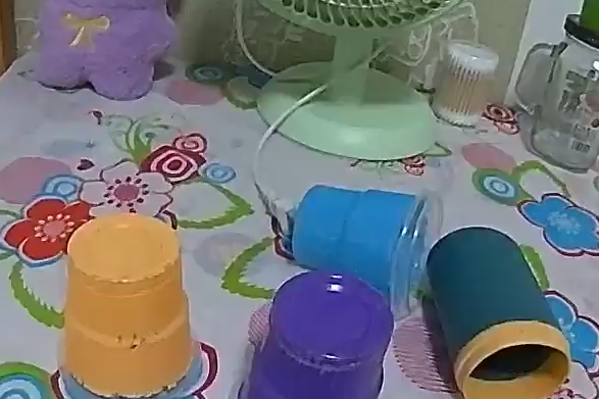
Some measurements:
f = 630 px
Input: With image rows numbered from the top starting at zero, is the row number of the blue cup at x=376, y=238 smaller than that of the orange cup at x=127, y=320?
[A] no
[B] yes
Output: B
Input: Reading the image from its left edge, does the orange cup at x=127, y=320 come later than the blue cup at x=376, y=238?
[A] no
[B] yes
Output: A
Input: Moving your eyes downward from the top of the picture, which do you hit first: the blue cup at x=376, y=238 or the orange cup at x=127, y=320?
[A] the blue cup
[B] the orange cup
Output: A
